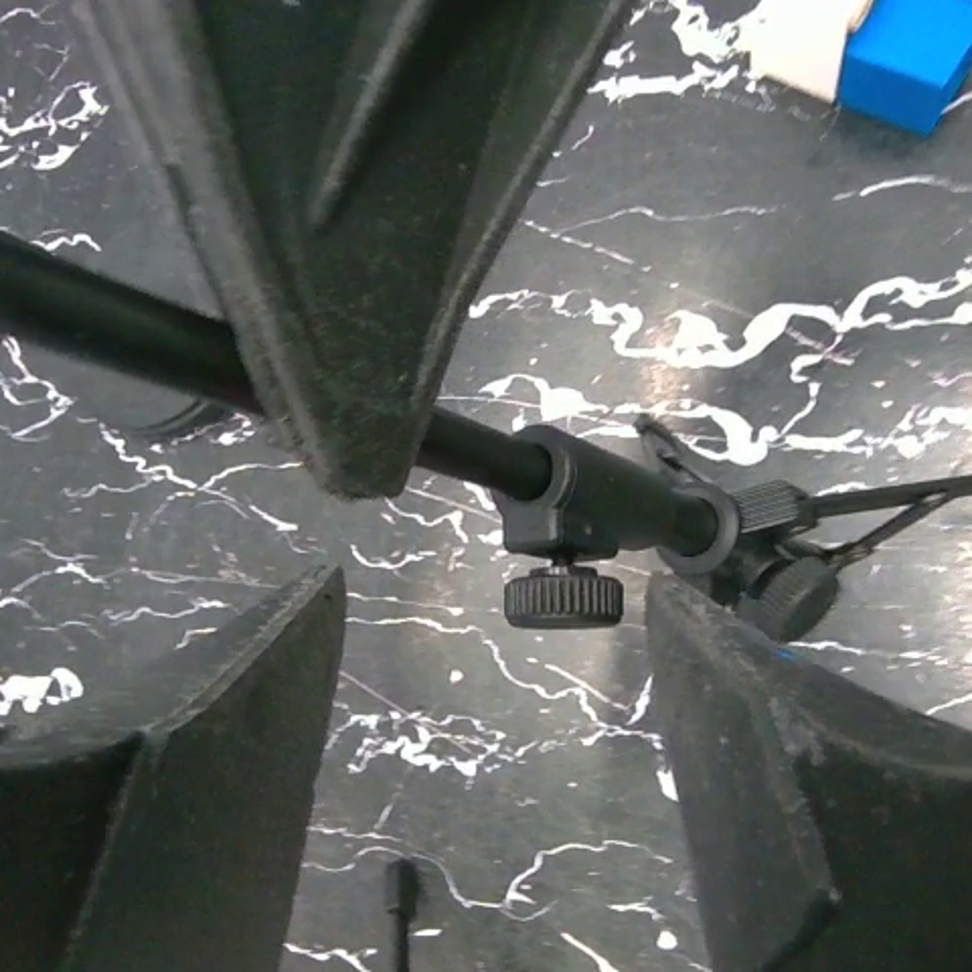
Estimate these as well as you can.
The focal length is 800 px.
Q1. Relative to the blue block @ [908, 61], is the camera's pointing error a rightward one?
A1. No

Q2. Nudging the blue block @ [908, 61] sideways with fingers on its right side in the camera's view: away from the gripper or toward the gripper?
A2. Toward the gripper

